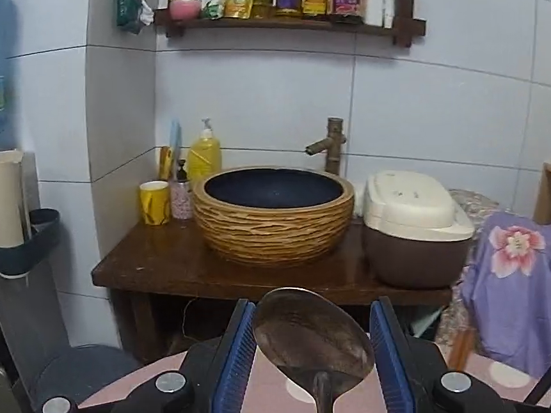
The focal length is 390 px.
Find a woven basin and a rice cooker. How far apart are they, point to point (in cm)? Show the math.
Woven basin: pixel (271, 220), depth ≈ 76.6 cm
Rice cooker: pixel (415, 233), depth ≈ 71.9 cm
Difference in the image plane ≈ 27.3 cm
Depth difference = 76.6 − 71.9 = 4.7 cm
Total distance = √(difference in the image plane² + depth difference²) = √(27.3² + 4.7²) = 27.7 cm
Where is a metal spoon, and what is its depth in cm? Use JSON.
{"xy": [313, 348], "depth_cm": 11.1}
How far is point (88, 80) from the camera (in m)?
0.71
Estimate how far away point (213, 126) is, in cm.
113.1
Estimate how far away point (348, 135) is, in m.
1.16
